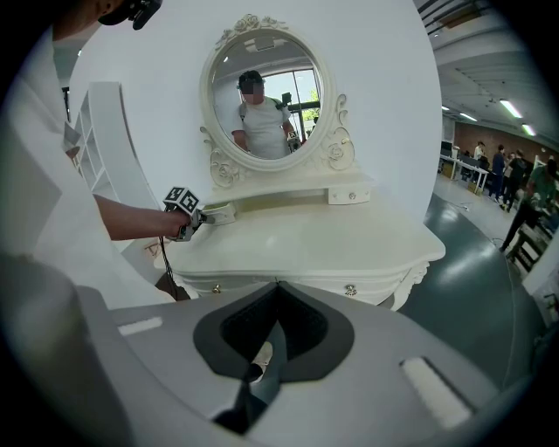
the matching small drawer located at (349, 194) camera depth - 47 centimeters.
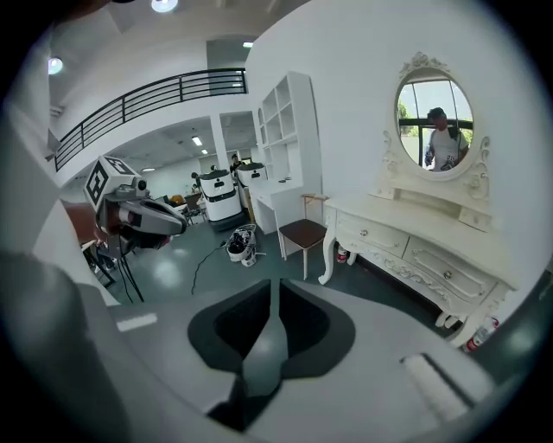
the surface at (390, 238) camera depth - 48 centimeters.
